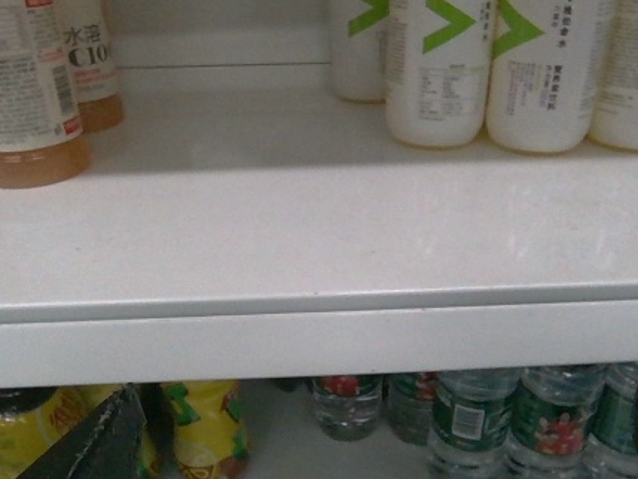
<question>depth of the spot at (585, 350)
Round it.</question>
<answer>0.26 meters</answer>
<question>Distance between the spot at (118, 48) and the spot at (262, 314) please
Round it.</question>
<answer>0.37 meters</answer>
<question>Give me the depth of the spot at (403, 87). Round it.</question>
<answer>0.38 meters</answer>
<question>distance camera the spot at (262, 314)
Round it.</question>
<answer>0.25 meters</answer>
